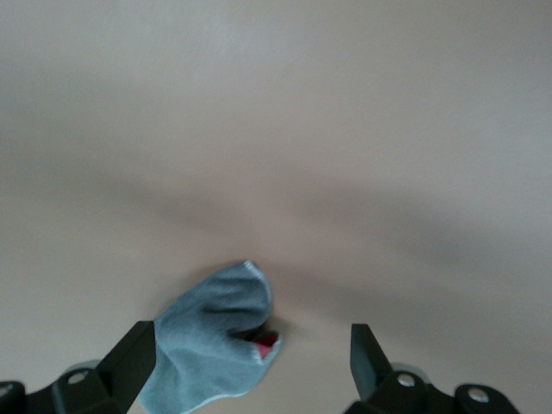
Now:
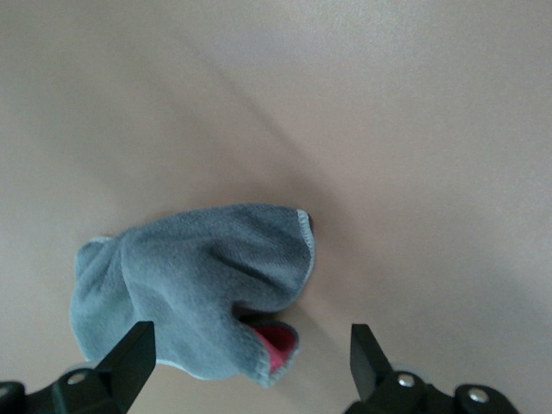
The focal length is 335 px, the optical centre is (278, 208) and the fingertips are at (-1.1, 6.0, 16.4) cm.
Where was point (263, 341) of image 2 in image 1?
[254, 343]
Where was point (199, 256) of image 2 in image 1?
[199, 315]
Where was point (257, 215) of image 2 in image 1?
[222, 276]
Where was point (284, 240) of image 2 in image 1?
[244, 283]
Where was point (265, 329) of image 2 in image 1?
[259, 339]
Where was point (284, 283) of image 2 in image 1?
[256, 307]
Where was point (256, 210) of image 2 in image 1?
[221, 274]
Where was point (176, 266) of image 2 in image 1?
[190, 326]
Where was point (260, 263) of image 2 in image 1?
[235, 303]
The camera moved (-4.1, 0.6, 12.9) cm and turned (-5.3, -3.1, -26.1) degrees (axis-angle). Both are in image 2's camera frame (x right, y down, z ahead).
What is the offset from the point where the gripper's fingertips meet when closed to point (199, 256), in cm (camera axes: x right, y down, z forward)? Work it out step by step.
Same point in image 1: (199, 315)
Lens distortion: small
Without the rotation = (199, 315) rotated by (5.3, 3.1, 26.1) degrees = (188, 242)
Disparity in y = 242 - 256 = -14 px
Pixels from centre = 242 - 208 = 34 px
Depth = (focal length * move down - pixels from centre * move ahead) / disparity = (335 * 0.6 - 34 * 12.9) / (-14) = (201 - 438.6) / (-14) = -237.6 / (-14) = 17.0 cm
Right of the camera = (x - centre x) * depth / focal length = (199 - 278) * 17.0 / 335 = -4.0 cm
Down from the camera = (y - centre y) * depth / focal length = (256 - 208) * 17.0 / 335 = 2.4 cm
From the fingertips = (right, down, depth) - fingertips = (-4.0, 2.4, 17.0) - (-1.1, 6.0, 16.4) = (-2.9, -3.6, 0.6) cm
Between the fingers? no
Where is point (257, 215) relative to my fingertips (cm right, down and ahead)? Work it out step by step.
Same point in image 1: (222, 276)
Lens distortion: small
Without the rotation = (222, 276) rotated by (5.3, 3.1, 26.1) degrees = (224, 218)
Disparity in x = 224 - 257 = -33 px
Pixels from centre = 224 - 278 = -54 px
Depth = (focal length * move right - pixels from centre * move ahead) / disparity = (335 * (-4.1) - (-54) * 12.9) / (-33) = (-1373.5 - (-696.6)) / (-33) = -676.9 / (-33) = 20.5 cm
Right of the camera = (x - centre x) * depth / focal length = (257 - 278) * 20.5 / 335 = -1.3 cm
Down from the camera = (y - centre y) * depth / focal length = (215 - 208) * 20.5 / 335 = 0.4 cm
From the fingertips = (right, down, depth) - fingertips = (-1.3, 0.4, 20.5) - (-1.1, 6.0, 16.4) = (-0.2, -5.6, 4.1) cm
Between the fingers? no
